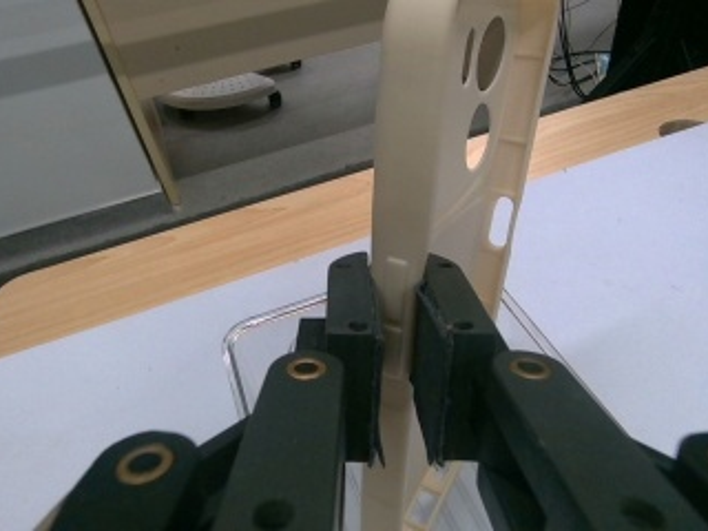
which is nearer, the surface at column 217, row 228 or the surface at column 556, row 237 The surface at column 556, row 237
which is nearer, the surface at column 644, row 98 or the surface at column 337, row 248 The surface at column 337, row 248
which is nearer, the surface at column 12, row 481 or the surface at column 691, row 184 The surface at column 12, row 481
